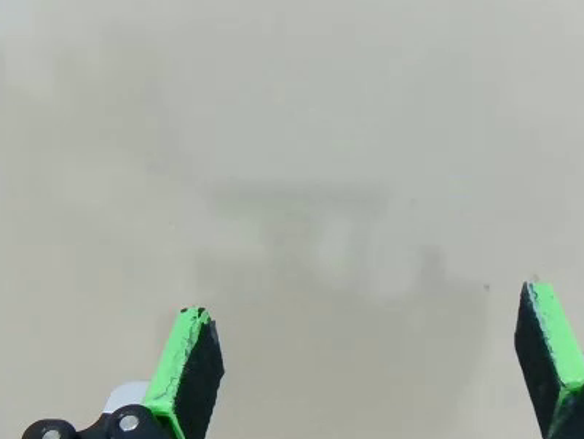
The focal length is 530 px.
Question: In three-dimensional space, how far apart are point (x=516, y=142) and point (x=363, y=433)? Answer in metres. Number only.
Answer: 0.173

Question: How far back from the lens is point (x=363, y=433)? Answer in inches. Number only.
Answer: 10.1

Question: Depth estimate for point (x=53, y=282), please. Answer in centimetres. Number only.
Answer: 25.2

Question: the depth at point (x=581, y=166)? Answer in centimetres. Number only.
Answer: 26.5

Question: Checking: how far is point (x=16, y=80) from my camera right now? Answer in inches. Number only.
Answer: 10.0

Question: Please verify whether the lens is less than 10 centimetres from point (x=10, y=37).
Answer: no

